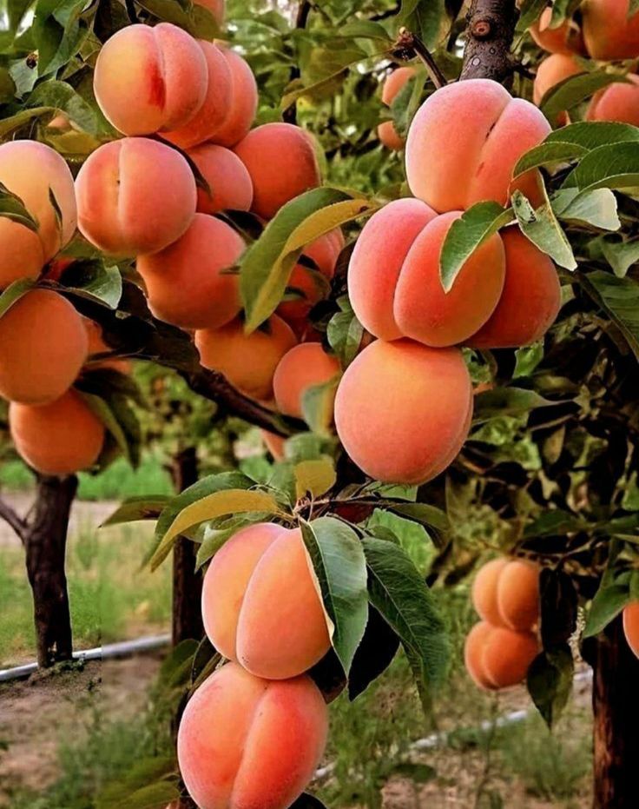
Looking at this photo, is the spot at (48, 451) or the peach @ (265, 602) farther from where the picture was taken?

the spot at (48, 451)

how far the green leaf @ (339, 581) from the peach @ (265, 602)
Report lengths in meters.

around 0.050 m

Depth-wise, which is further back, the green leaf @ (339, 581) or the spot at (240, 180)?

the spot at (240, 180)

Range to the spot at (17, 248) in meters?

around 0.926 m

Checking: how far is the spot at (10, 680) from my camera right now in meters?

around 0.955 m

